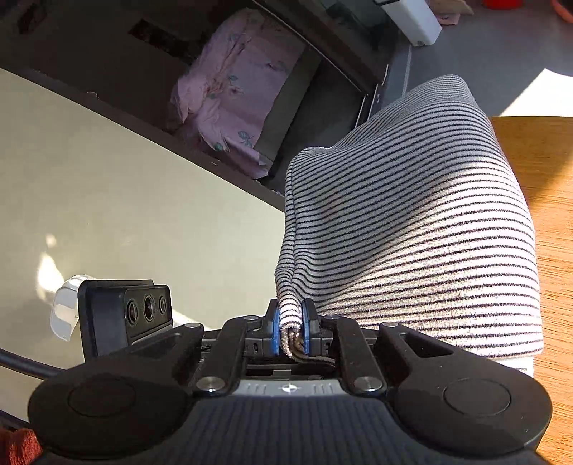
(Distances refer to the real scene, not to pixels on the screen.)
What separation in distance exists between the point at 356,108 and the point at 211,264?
96.9 cm

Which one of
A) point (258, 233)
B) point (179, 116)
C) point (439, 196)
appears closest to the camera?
point (439, 196)

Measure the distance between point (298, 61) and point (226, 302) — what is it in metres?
1.492

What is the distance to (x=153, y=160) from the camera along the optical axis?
18.07 inches

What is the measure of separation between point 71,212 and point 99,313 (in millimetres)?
405

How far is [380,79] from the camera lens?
0.968 meters

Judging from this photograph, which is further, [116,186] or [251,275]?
[251,275]

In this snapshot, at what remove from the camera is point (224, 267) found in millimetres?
577

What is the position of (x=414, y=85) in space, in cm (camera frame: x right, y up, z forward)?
(52.0, 66.7, 89.2)

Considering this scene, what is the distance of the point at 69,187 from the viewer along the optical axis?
360 mm

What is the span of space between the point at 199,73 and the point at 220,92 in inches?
5.80

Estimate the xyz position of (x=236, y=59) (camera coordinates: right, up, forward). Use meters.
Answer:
(-0.275, 0.949, 1.121)

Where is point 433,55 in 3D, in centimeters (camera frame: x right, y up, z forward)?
(64.2, 84.1, 84.6)

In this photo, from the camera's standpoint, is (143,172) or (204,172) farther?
(204,172)

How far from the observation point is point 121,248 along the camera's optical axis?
17.27 inches

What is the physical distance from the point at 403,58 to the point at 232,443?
56.01 inches

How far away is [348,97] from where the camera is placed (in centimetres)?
116.2

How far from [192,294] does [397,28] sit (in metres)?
1.605

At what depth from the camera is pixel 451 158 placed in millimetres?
113

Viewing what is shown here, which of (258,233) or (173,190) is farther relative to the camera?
(258,233)

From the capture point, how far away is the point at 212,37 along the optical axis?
100.2 centimetres

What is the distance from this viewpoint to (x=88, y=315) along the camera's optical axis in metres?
0.108

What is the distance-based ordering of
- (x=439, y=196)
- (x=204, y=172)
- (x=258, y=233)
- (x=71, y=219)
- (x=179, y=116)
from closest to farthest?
(x=439, y=196), (x=71, y=219), (x=204, y=172), (x=258, y=233), (x=179, y=116)
